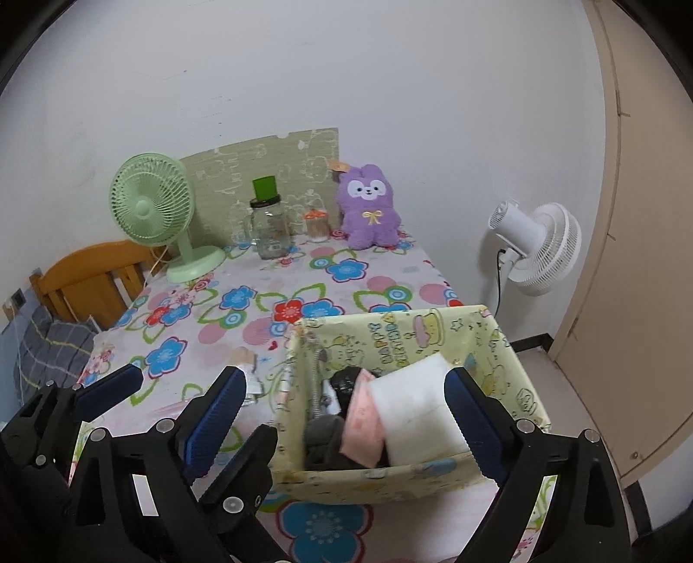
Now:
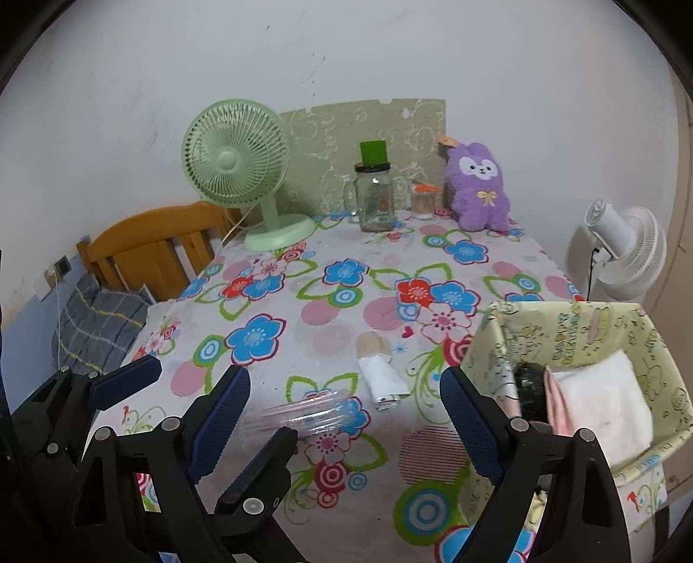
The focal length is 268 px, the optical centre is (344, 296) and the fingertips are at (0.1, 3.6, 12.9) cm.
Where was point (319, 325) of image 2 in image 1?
[210, 344]
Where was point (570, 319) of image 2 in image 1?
[385, 328]
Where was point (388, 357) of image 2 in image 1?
[251, 366]
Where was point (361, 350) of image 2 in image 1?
[232, 361]
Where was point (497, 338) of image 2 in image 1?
[289, 347]
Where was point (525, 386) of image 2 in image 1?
[343, 387]
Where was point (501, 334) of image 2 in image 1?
[297, 346]
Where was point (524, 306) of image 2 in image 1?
[328, 320]
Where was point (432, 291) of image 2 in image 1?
[303, 309]
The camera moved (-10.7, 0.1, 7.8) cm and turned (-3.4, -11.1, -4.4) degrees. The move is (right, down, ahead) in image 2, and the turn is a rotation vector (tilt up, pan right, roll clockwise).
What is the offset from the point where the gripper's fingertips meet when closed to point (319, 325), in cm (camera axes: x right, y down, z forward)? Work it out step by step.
Same point in image 1: (210, 344)
Lens distortion: too large to triangulate
Depth ≈ 33.7 cm
Right of the camera = (x − centre x) × depth ÷ focal length = (319 − 344) × 33.7 ÷ 268 = -3.1 cm
Down from the camera = (y − centre y) × depth ÷ focal length = (325 − 296) × 33.7 ÷ 268 = 3.6 cm
Offset = (right, down, depth) − fingertips = (-3.1, 3.6, 33.7) − (0.1, 3.6, 12.9) = (-3.2, 0.0, 20.8) cm
Is that point where the fingertips would close? no
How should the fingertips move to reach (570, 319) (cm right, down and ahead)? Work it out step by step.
Same point in image 1: (385, 328)
Lens distortion: too large to triangulate
Depth ≈ 16.6 cm
Right of the camera ≈ 19.3 cm
Down from the camera ≈ 1.9 cm
Offset = (right, down, depth) − fingertips = (19.3, 1.9, 16.6) − (0.1, 3.6, 12.9) = (19.2, -1.7, 3.7) cm
Is that point where the fingertips would close? no
